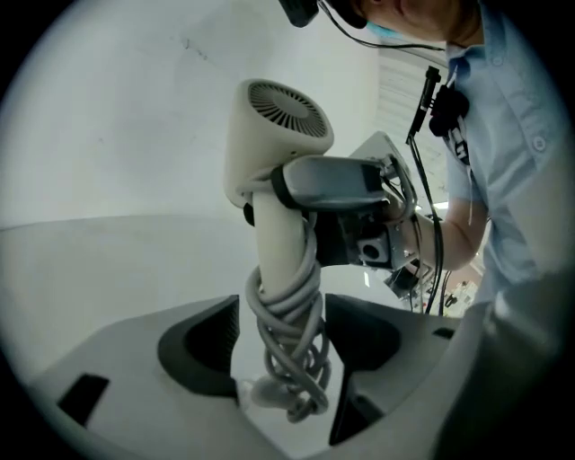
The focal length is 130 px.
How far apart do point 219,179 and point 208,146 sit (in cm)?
8.0

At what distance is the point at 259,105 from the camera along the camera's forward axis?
78 mm

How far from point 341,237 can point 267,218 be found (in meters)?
0.083

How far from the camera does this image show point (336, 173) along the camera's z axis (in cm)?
9.5

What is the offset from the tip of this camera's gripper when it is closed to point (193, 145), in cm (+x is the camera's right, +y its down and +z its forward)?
(-18.3, -21.0, 8.8)

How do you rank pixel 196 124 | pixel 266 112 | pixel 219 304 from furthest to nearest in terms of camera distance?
pixel 196 124 > pixel 266 112 > pixel 219 304

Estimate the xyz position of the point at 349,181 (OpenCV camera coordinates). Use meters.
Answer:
(0.048, -0.038, 0.098)

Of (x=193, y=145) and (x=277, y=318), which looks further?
(x=193, y=145)

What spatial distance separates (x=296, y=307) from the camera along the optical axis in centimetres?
9.3

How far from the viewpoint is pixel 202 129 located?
0.194 meters

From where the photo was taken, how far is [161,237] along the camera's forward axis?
0.255 metres

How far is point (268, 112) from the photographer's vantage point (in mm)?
81

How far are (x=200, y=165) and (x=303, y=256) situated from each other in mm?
275

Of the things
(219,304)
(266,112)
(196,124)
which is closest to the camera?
(219,304)

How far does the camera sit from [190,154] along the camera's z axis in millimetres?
201

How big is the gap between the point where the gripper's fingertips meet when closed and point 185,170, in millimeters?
282

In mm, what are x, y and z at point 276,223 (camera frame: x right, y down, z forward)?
(-8, -5, 95)

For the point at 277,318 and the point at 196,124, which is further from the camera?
the point at 196,124

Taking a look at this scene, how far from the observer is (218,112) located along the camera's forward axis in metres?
0.198

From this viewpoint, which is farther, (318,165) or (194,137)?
(194,137)

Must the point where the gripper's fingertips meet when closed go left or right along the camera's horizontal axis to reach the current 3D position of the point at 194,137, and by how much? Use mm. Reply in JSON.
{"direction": "left", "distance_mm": 179}

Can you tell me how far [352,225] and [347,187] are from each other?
0.053m

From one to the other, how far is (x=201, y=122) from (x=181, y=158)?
0.251 ft

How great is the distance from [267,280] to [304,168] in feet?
0.280

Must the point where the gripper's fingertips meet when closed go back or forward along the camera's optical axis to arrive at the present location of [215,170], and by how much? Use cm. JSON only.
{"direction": "forward", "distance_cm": 15.7}

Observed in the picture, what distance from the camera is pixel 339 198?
94 millimetres

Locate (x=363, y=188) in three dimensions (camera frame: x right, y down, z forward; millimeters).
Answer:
(63, -35, 102)
